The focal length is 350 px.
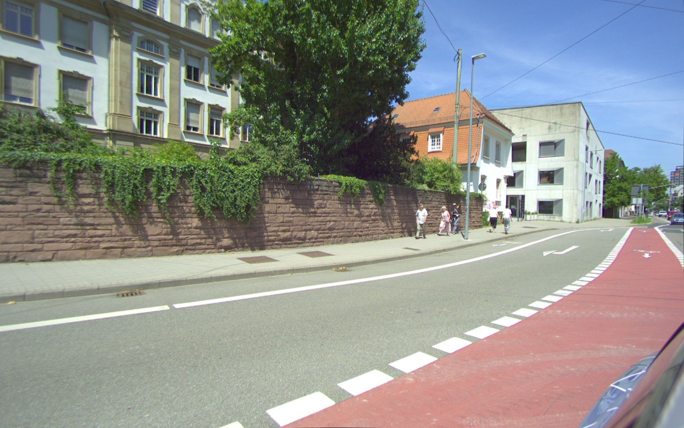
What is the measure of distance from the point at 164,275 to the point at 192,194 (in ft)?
9.90

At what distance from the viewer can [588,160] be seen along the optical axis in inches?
1690

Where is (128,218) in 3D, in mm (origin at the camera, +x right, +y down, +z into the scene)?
(-5394, 213, 9116)

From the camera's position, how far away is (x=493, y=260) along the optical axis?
1100 cm

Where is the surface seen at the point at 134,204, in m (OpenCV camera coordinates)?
(-5.26, -0.15, 9.15)

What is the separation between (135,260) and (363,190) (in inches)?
340

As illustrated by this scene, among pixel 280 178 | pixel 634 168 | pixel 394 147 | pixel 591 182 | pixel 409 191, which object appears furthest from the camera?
pixel 634 168

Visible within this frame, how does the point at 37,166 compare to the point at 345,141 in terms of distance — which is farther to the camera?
the point at 345,141

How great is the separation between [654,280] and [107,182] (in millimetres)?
13042

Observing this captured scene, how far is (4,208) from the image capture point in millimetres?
7983

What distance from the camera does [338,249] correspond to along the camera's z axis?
39.4ft

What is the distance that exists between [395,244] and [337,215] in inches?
101

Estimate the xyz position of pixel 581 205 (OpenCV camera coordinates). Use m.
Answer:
(29.03, -0.52, 42.01)

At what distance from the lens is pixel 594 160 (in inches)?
2004

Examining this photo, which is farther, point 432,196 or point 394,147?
point 394,147

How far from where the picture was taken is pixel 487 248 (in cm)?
1408

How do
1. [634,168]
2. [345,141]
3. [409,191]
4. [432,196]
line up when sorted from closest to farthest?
1. [345,141]
2. [409,191]
3. [432,196]
4. [634,168]

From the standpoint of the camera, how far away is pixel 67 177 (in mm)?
8416

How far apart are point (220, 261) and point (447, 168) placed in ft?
50.1

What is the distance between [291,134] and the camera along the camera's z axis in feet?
54.8

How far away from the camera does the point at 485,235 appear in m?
18.9

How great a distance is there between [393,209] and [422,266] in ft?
21.8
